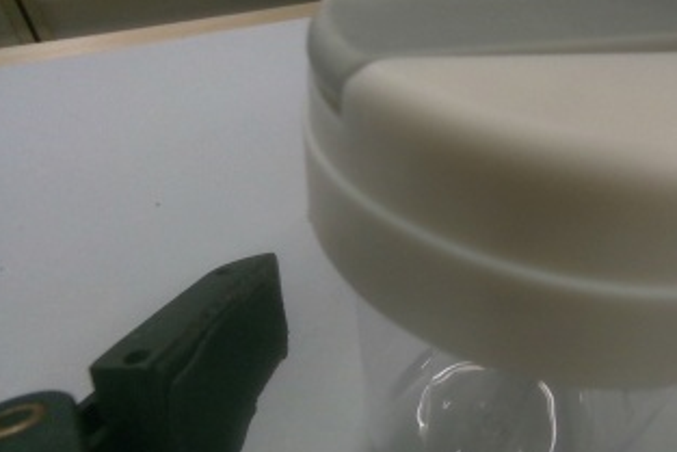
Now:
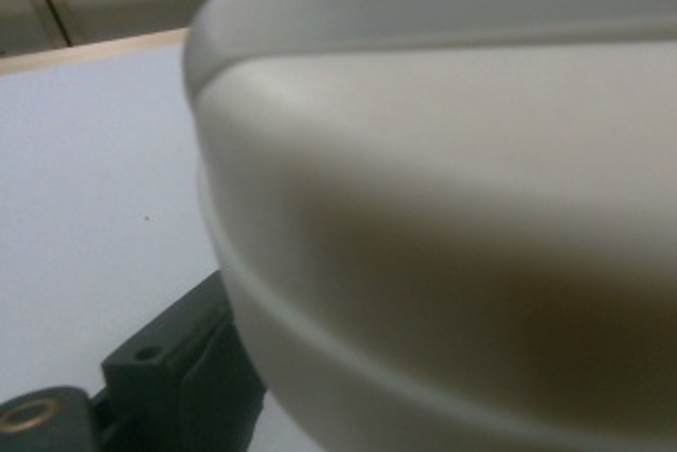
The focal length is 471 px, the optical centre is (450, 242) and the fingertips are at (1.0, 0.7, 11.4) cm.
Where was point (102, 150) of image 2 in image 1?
[108, 140]
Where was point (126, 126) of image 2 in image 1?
[129, 118]
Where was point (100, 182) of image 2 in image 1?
[108, 170]
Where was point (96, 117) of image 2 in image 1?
[98, 110]
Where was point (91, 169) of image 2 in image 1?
[98, 158]
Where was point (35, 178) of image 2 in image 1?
[43, 166]
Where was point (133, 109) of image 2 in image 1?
[134, 102]
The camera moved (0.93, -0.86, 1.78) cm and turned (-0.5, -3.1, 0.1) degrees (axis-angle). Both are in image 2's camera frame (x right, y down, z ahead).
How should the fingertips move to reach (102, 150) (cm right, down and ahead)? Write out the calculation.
Same point in image 1: (108, 140)
Lens distortion: small
Corrected for the turn = (108, 140) rotated by (0.5, 3.1, -0.1) degrees = (145, 140)
Parallax in x = 145 - 102 = 43 px
Pixels from centre = 145 - 450 = -305 px
Depth = (focal length * move right - pixels from centre * move ahead) / parallax = (471 * 0.93 - (-305) * 1.78) / 43 = (438.03 - (-542.9)) / 43 = 980.93 / 43 = 22.8 cm
Right of the camera ≈ -17.0 cm
Down from the camera ≈ -4.5 cm
Offset = (right, down, depth) - fingertips = (-17.0, -4.5, 22.8) - (1.0, 0.7, 11.4) = (-18.0, -5.2, 11.4) cm
Between the fingers? no
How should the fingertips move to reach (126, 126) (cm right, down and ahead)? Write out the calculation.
Same point in image 1: (129, 118)
Lens distortion: small
Corrected for the turn = (129, 118) rotated by (0.5, 3.1, -0.1) degrees = (164, 118)
Parallax in x = 164 - 126 = 38 px
Pixels from centre = 164 - 450 = -286 px
Depth = (focal length * move right - pixels from centre * move ahead) / parallax = (471 * 0.93 - (-286) * 1.78) / 38 = (438.03 - (-509.08)) / 38 = 947.11 / 38 = 24.9 cm
Right of the camera ≈ -17.3 cm
Down from the camera ≈ -6.2 cm
Offset = (right, down, depth) - fingertips = (-17.3, -6.2, 24.9) - (1.0, 0.7, 11.4) = (-18.3, -6.9, 13.5) cm
Between the fingers? no
